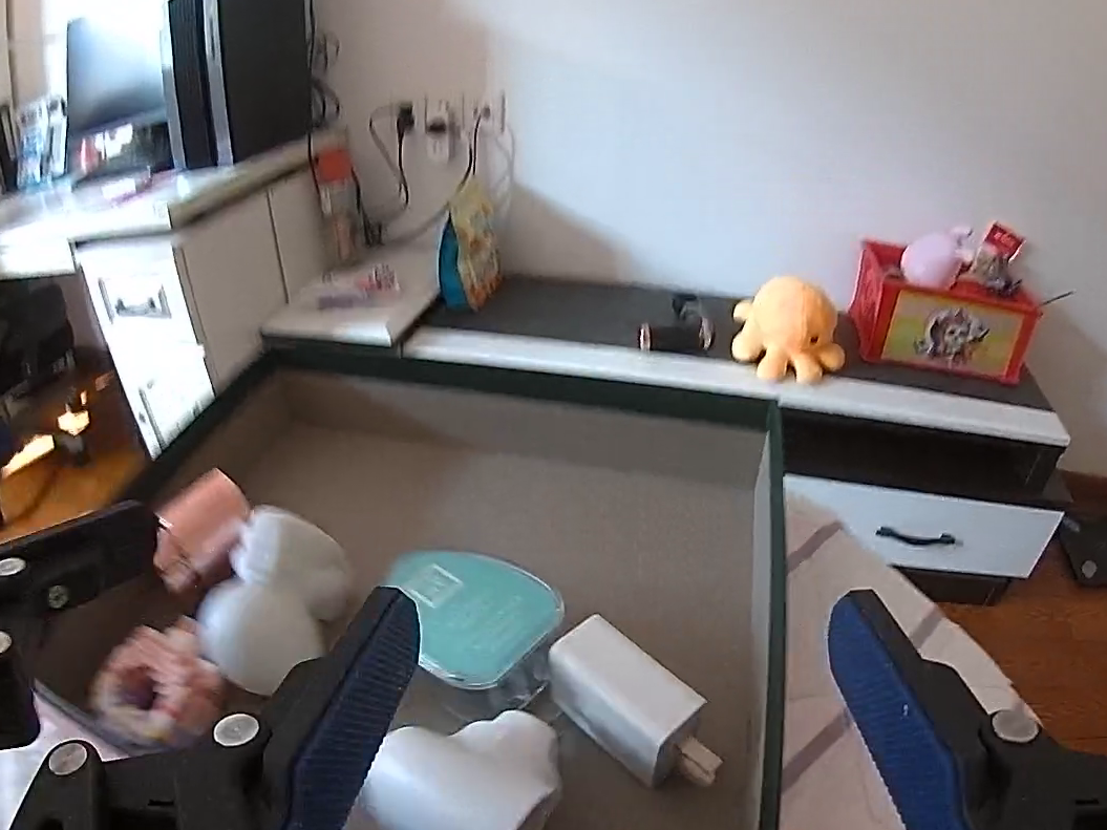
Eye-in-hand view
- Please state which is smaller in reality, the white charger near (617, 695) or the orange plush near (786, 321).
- the white charger
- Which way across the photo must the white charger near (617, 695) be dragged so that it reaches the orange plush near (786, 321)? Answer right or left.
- right
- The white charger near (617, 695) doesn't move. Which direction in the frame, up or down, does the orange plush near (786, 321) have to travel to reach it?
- down
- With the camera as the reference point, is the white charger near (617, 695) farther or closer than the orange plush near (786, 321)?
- closer
